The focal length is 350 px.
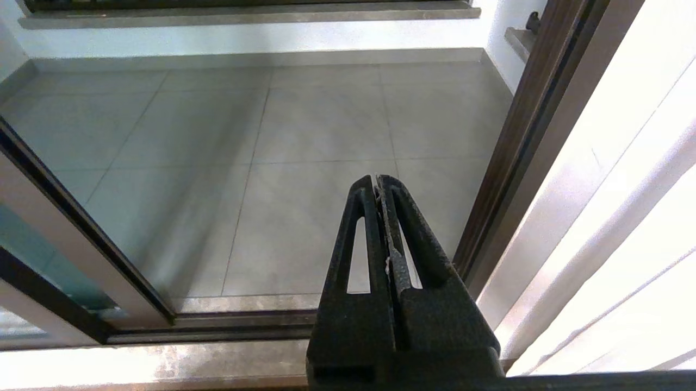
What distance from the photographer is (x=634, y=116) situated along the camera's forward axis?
31.7 centimetres

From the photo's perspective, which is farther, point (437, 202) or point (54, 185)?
point (437, 202)

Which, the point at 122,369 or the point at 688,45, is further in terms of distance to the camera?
the point at 122,369

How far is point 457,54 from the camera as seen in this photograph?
1.806 m

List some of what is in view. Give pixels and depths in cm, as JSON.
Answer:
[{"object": "dark floor track", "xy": [239, 320], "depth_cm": 97.3}, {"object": "pale curtain", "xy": [625, 180], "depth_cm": 33.8}]

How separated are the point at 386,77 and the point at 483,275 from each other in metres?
1.299

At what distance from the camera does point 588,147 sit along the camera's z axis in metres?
0.377

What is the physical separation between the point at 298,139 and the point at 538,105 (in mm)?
1124

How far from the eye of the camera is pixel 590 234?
401 mm

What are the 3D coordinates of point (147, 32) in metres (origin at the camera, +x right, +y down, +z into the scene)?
(-1.068, -0.880, 1.850)

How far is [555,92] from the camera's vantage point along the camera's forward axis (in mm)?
408

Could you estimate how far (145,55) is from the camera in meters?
1.943

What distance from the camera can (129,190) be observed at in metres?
1.315

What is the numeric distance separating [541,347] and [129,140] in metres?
1.628

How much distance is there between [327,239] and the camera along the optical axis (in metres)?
1.152

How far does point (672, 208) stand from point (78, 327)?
1.148m

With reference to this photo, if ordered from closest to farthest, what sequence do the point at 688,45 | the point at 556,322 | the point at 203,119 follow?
the point at 688,45
the point at 556,322
the point at 203,119

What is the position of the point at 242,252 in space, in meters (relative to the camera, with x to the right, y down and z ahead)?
(-0.343, 0.182, 1.135)
